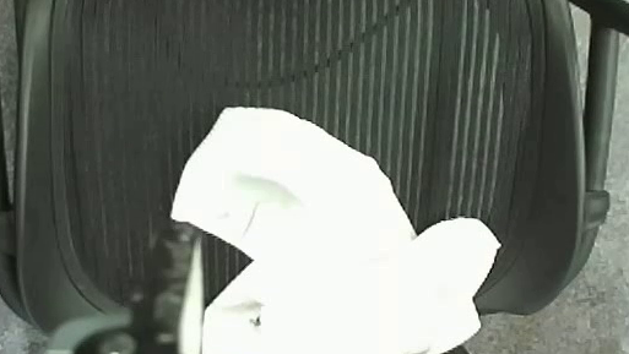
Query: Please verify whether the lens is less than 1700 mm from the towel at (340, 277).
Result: yes
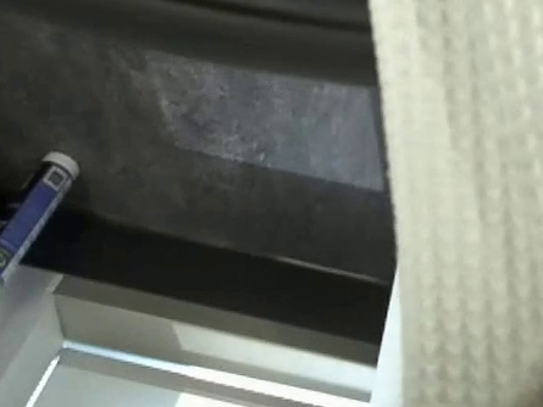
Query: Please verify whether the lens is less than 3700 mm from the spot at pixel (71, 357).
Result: yes
